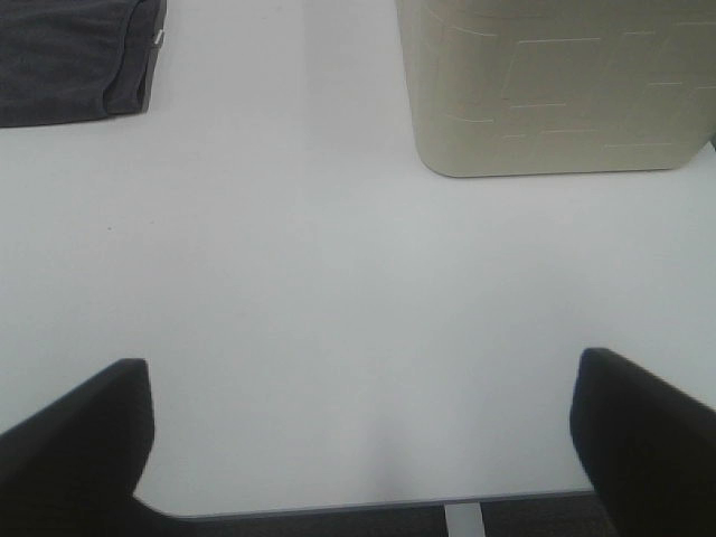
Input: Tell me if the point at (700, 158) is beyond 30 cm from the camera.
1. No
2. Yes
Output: 2
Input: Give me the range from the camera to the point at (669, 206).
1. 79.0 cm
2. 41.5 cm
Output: 2
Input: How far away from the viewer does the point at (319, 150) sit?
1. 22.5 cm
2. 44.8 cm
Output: 2
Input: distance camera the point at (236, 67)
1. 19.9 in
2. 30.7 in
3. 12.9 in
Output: 1
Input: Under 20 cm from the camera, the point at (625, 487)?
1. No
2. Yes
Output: 2
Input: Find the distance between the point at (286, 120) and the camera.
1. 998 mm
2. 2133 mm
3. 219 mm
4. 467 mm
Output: 4
